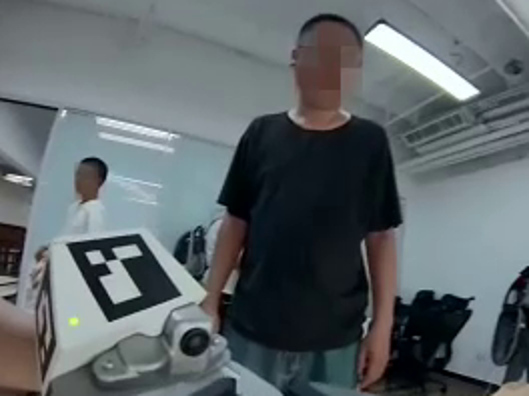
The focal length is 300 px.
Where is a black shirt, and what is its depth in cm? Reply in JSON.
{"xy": [305, 231], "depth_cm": 74.1}
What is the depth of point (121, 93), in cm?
277.9
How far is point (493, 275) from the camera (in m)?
2.902
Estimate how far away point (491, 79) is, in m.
2.540
